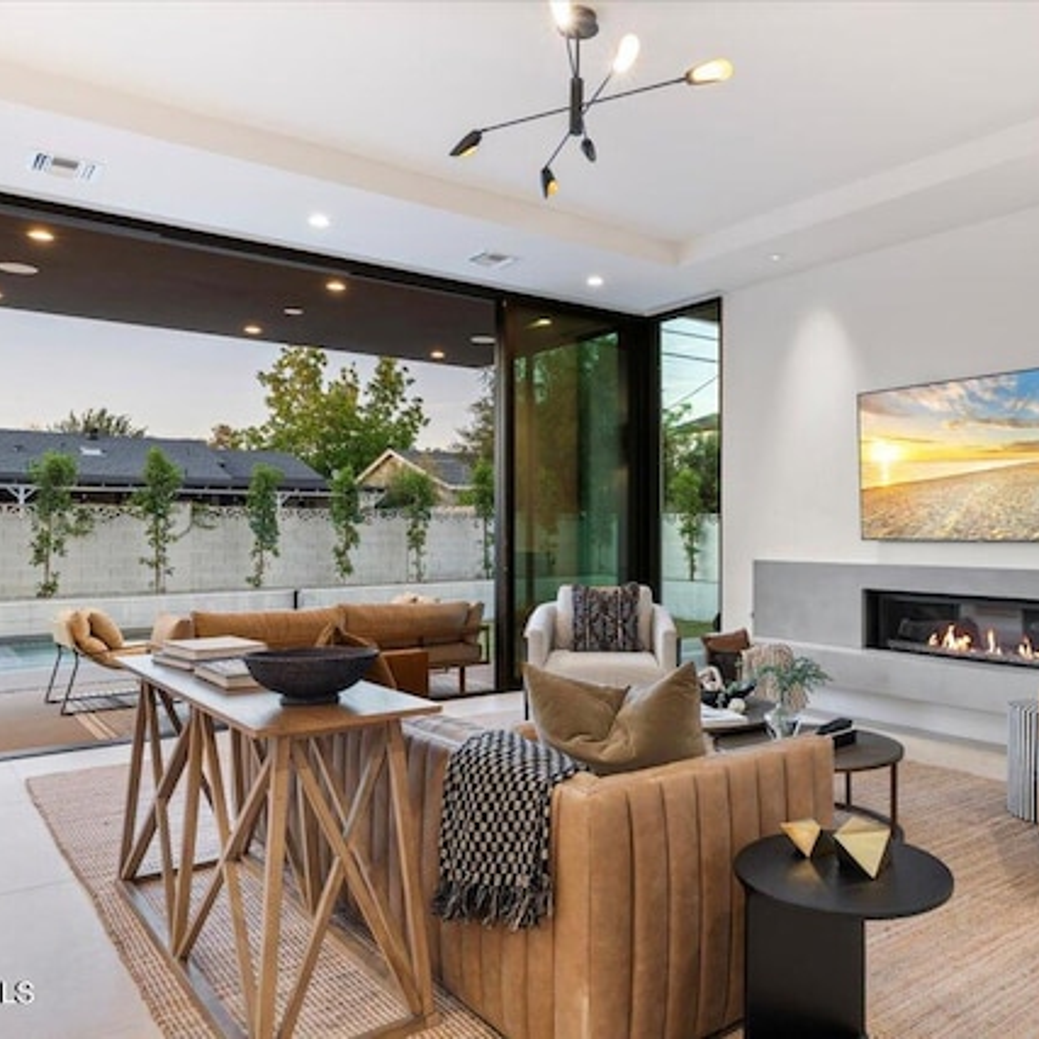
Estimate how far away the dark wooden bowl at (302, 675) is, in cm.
214.9
